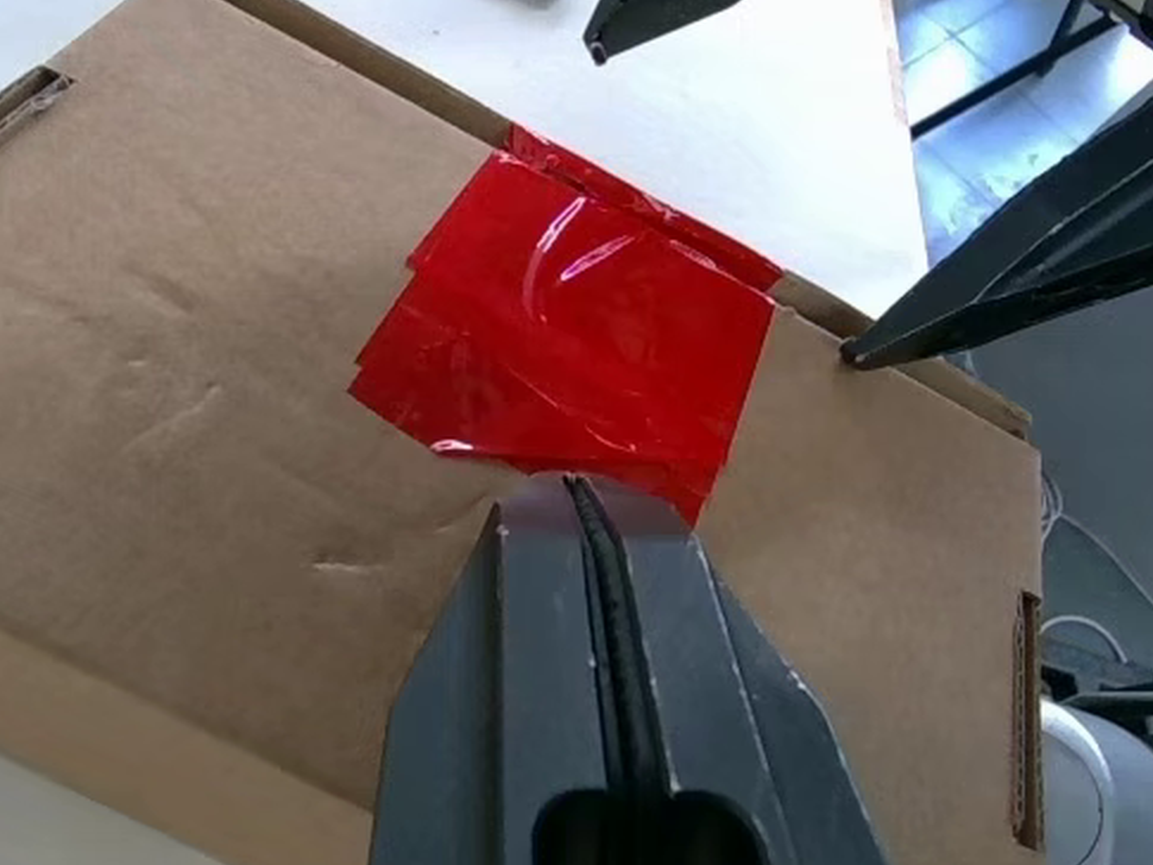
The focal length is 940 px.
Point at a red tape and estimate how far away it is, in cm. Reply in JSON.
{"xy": [574, 326], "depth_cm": 12.4}
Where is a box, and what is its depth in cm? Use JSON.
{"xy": [77, 504], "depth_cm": 9.0}
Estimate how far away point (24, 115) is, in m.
0.118
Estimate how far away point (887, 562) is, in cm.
12.1
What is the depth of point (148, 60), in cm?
12.8
